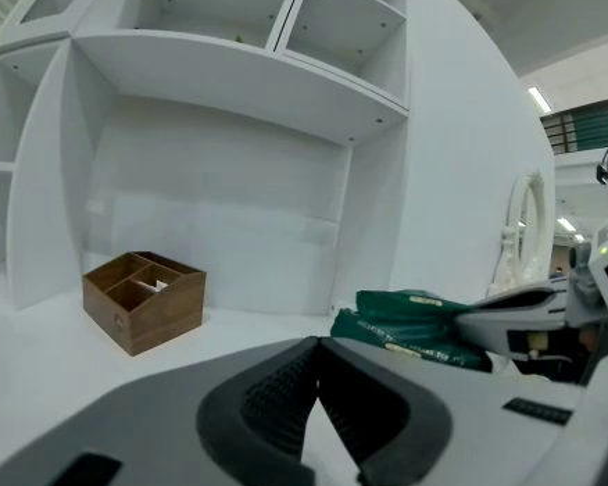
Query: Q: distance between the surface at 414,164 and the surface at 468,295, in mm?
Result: Approximately 782 mm
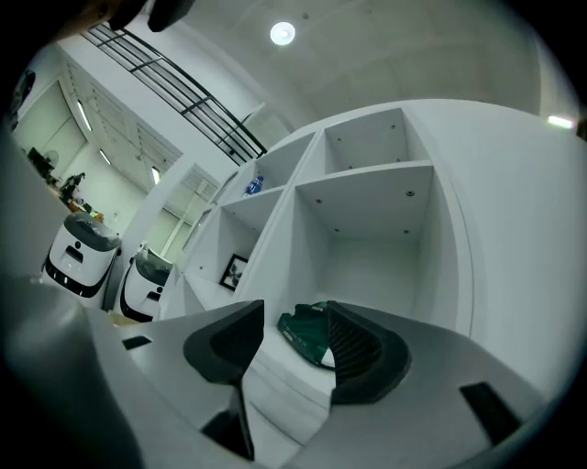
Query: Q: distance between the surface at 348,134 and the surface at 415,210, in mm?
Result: Approximately 345 mm
